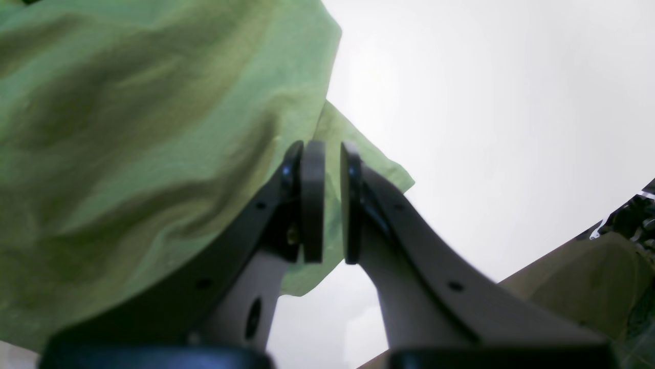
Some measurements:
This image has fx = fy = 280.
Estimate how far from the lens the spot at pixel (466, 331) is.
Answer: Around 0.046 meters
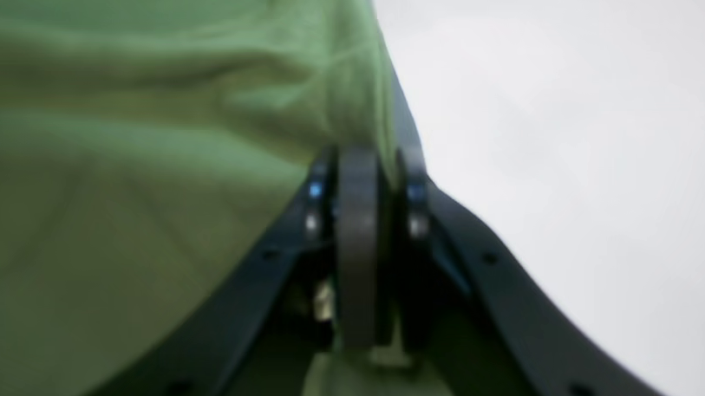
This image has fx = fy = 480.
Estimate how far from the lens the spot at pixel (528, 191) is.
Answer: Around 0.173 meters
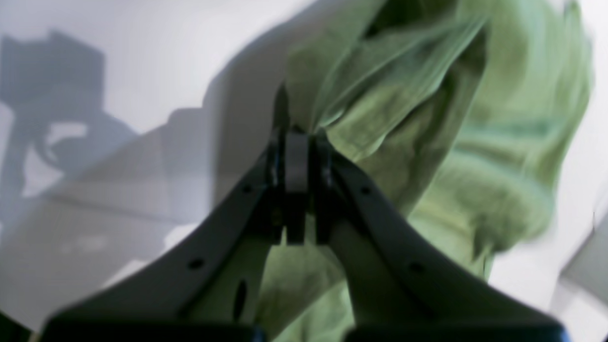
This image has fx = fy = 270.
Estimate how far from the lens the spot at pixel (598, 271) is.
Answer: Around 0.427 meters
